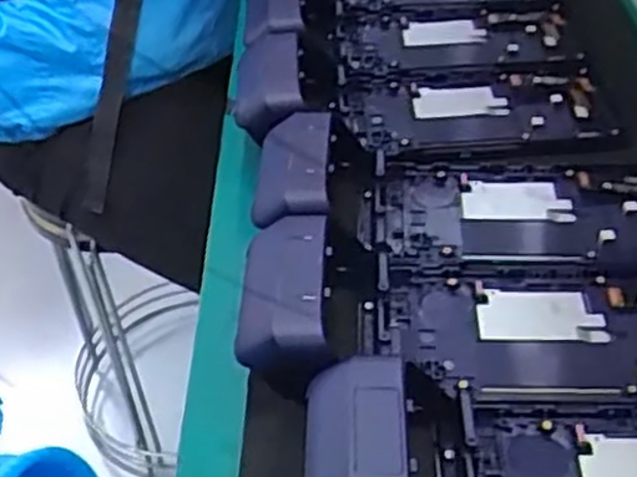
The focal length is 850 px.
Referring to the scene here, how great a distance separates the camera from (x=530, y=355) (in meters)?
0.384

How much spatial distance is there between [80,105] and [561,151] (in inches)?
18.94

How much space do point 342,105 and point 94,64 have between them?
1.189ft

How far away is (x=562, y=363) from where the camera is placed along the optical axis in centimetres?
38.0

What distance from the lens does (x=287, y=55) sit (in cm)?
49.7

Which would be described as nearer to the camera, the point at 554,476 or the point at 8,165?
the point at 554,476

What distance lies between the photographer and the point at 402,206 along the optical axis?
0.461 metres

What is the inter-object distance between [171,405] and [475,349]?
115.6cm

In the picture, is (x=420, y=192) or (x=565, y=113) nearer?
(x=420, y=192)

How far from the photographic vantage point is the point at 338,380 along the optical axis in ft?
1.064

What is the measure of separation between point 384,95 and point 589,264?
18.4 cm

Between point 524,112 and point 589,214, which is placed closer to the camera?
point 589,214

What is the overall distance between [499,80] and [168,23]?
15.12 inches

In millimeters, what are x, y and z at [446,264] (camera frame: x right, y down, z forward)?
(63, 13, 424)

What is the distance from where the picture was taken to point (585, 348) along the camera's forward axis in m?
0.385

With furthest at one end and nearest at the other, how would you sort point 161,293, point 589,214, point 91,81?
1. point 161,293
2. point 91,81
3. point 589,214

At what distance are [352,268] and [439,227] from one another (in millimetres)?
58

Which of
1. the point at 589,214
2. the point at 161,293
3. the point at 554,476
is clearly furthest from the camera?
the point at 161,293

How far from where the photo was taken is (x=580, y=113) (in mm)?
513

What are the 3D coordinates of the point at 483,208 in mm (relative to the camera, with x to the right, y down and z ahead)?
(88, -16, 459)

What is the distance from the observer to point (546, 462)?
1.122ft

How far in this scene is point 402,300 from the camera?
0.409m

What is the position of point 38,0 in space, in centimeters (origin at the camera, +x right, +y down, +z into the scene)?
(-25.0, -21.2, 75.5)
